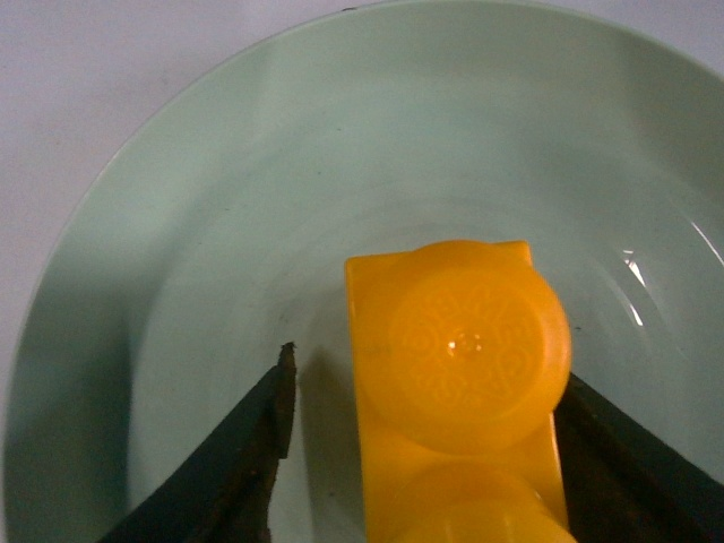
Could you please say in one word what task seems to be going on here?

Grasping

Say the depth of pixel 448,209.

The camera is 113 mm from pixel 448,209.

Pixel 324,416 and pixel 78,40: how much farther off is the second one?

About 25 mm.

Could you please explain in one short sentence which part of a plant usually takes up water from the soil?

A plant's roots usually take up water from the soil.

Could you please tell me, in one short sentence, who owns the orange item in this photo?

I'm sorry, but I can't tell who owns it from the photo.

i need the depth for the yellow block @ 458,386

The yellow block @ 458,386 sits about 63 mm away.

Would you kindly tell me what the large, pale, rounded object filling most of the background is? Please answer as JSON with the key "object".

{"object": "dish"}

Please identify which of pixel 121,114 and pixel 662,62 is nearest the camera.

Pretty sure it's pixel 662,62.

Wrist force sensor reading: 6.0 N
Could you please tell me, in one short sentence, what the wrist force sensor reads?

The wrist force sensor reads 6.0 N.

